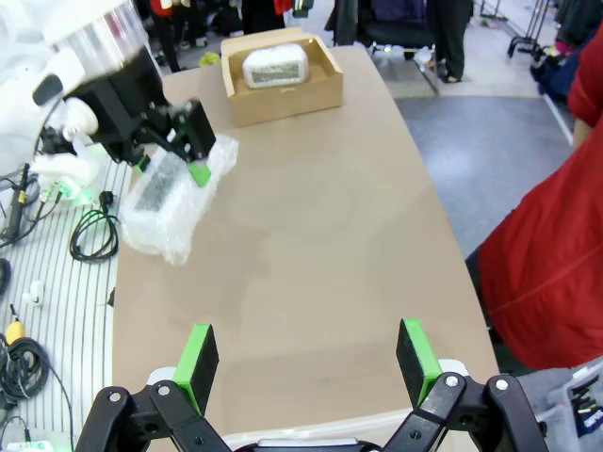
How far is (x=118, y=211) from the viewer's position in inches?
31.01

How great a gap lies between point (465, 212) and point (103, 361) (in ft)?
5.52

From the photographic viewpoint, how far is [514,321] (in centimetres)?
55.3

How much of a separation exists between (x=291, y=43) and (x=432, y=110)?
1.61m

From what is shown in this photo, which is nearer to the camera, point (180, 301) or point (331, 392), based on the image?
point (331, 392)

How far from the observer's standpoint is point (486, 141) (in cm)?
189.5

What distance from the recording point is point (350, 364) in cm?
45.8

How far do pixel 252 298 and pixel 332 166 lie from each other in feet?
0.96

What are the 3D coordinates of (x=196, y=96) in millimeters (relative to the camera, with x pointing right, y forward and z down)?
(-264, 788, -340)

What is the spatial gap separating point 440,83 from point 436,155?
77.1 cm

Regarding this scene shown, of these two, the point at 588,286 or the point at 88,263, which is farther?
the point at 88,263

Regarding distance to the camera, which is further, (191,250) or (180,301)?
(191,250)

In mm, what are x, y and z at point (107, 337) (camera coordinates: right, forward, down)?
(-410, 622, 223)

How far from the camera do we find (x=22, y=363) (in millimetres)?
555

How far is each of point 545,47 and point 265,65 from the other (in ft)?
10.78

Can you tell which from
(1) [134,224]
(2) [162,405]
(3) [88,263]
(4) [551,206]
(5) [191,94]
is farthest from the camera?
(5) [191,94]

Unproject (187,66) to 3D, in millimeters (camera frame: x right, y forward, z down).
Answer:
(-899, 2398, -1312)

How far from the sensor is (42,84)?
20.9cm

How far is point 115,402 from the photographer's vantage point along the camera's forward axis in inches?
3.25

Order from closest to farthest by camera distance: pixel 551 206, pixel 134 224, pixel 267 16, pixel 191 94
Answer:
1. pixel 134 224
2. pixel 551 206
3. pixel 191 94
4. pixel 267 16

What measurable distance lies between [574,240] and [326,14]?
3020mm

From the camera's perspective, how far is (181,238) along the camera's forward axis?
1.168 feet

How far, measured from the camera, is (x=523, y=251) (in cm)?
51.5
